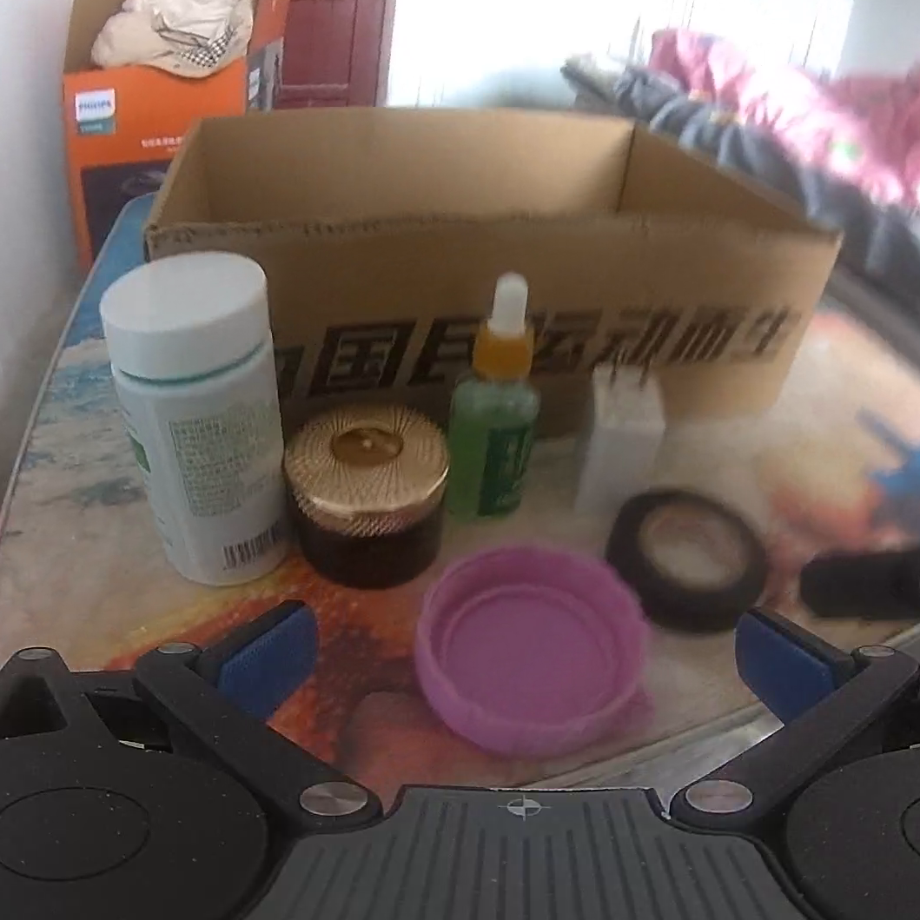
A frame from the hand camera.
### If the white charger and the white bottle at pixel (195, 415) were towed in a line straight toward the camera, would the white bottle at pixel (195, 415) be in front?
Yes

### A person facing the same way as the camera: which side of the black tape roll is the upturned pink lid on for them, right or left?
Left

### An arm moving in from the image's right side grabs the first object it reaches horizontally. Which is it, the white charger or the white bottle at pixel (195, 415)?
The white charger

### If the black tape roll and the upturned pink lid swapped places, would the black tape roll end up farther right in the picture?
No

